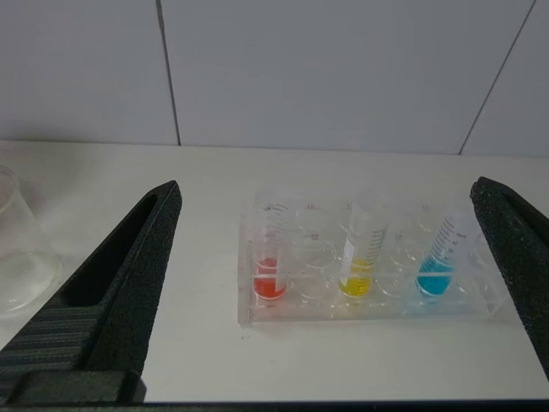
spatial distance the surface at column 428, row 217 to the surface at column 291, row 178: 7.0 inches
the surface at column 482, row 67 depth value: 17.0 inches
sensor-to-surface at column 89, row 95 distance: 17.9 inches
